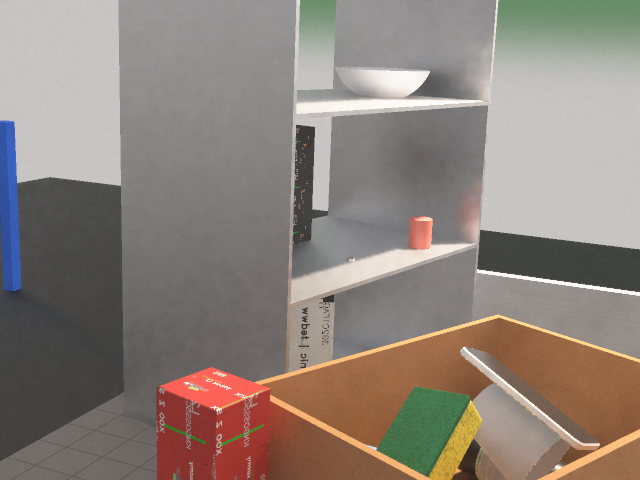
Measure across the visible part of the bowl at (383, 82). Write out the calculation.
True size ≈ 11.1 cm
Edges: (342, 81), (421, 84)
Size in the image = √((421 - 342)² + (84 - 81)²) = 79 px
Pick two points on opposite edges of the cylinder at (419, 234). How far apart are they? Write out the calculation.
True size ≈ 4.6 cm
Edges: (419, 248), (421, 216)
Size in the image = √((421 - 419)² + (248 - 216)²) = 32 px
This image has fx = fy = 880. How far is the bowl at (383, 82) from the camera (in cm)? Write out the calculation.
Depth = focal length × true size / size in the image = 880 × 11.1 / 79 = 123.6 cm
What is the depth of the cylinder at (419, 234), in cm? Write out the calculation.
Depth = focal length × true size / size in the image = 880 × 4.6 / 32 = 126.5 cm
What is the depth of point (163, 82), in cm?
103.7
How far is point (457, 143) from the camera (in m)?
1.299
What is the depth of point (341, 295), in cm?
148.0
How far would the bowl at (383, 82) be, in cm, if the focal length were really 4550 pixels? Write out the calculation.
Depth = focal length × true size / size in the image = 4550 × 11.1 / 79 = 639.3 cm
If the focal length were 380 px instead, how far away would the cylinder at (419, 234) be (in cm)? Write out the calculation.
Depth = focal length × true size / size in the image = 380 × 4.6 / 32 = 54.6 cm
